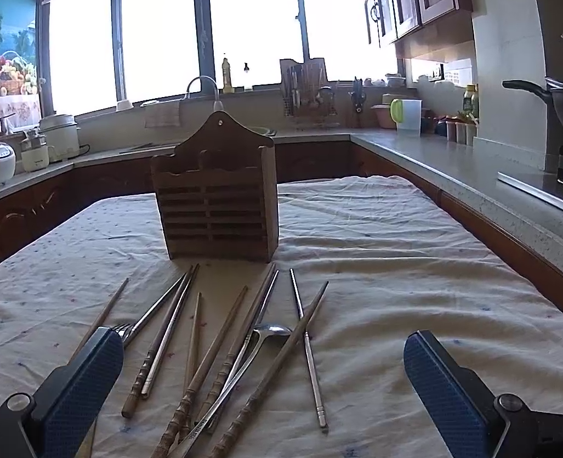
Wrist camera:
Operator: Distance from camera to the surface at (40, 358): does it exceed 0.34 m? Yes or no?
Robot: no
